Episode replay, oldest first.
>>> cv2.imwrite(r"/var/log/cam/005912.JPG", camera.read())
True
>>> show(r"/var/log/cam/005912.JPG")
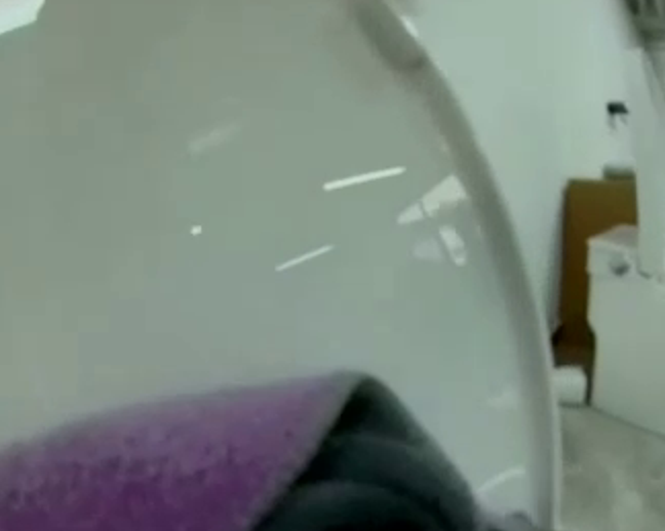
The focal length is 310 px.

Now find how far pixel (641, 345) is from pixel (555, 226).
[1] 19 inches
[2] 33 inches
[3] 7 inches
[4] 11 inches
[1] 19 inches

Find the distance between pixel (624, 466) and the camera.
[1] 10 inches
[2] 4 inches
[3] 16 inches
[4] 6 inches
[3] 16 inches

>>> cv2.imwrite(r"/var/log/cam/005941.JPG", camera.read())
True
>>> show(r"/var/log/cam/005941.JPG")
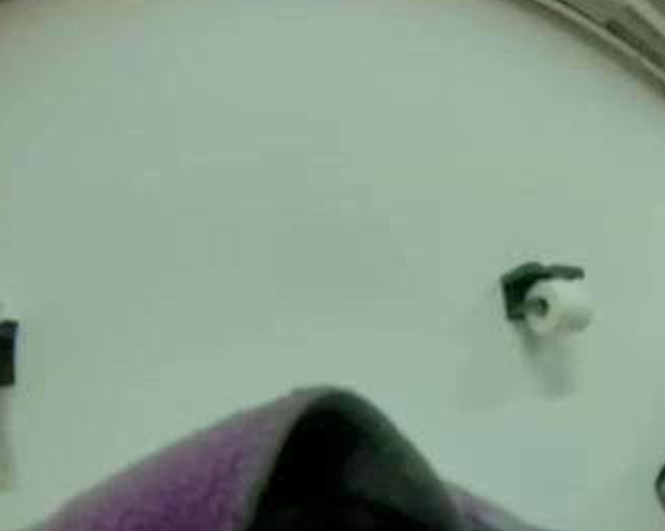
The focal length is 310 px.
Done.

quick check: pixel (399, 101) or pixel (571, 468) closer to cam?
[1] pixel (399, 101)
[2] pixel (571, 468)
[2] pixel (571, 468)

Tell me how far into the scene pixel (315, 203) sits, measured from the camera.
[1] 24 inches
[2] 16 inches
[1] 24 inches

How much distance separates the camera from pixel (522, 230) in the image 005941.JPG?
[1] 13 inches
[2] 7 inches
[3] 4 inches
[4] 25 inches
[4] 25 inches

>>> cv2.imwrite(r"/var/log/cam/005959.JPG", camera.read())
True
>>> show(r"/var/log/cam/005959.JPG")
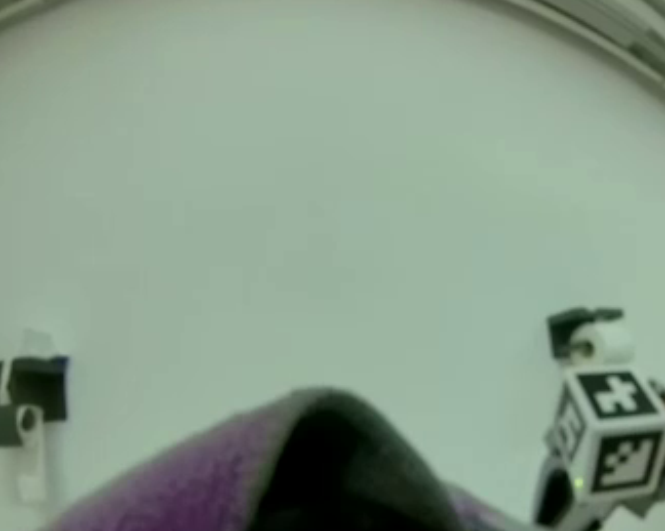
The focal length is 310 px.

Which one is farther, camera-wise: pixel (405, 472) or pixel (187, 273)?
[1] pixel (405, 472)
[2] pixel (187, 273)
[2] pixel (187, 273)

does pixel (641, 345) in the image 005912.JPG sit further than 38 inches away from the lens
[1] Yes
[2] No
[2] No

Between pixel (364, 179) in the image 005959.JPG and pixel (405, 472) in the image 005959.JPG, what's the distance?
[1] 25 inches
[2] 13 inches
[1] 25 inches

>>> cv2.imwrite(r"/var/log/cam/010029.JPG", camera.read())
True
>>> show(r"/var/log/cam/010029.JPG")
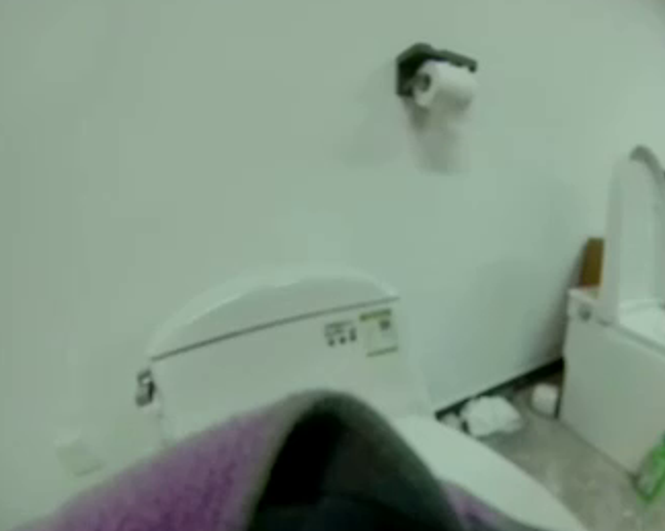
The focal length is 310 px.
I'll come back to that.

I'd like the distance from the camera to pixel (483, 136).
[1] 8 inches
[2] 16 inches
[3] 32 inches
[3] 32 inches

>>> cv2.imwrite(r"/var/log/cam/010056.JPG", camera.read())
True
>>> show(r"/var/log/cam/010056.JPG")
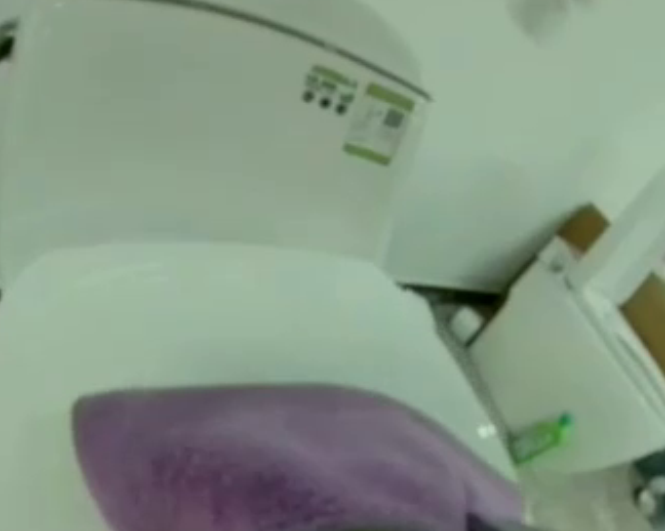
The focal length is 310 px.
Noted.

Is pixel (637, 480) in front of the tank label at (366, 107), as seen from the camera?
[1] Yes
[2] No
[2] No

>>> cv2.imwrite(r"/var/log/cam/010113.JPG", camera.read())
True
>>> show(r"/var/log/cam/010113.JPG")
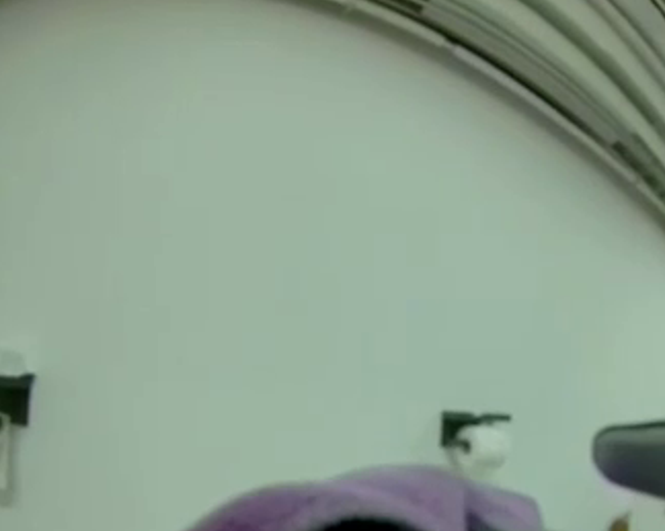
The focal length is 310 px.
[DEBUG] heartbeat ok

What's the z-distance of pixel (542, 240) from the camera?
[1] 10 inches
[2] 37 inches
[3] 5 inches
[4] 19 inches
[2] 37 inches

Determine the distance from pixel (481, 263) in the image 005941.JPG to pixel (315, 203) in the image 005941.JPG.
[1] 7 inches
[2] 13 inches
[2] 13 inches

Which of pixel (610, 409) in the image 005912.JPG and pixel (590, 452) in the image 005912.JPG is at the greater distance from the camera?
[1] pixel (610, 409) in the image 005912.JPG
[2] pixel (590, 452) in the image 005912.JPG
[1] pixel (610, 409) in the image 005912.JPG

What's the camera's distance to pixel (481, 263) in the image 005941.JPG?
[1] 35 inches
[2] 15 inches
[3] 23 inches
[3] 23 inches

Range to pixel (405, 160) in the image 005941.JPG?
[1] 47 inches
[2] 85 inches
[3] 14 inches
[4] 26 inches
[4] 26 inches

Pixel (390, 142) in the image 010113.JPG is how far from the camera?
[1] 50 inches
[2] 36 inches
[2] 36 inches

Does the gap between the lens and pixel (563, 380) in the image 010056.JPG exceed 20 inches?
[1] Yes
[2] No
[1] Yes

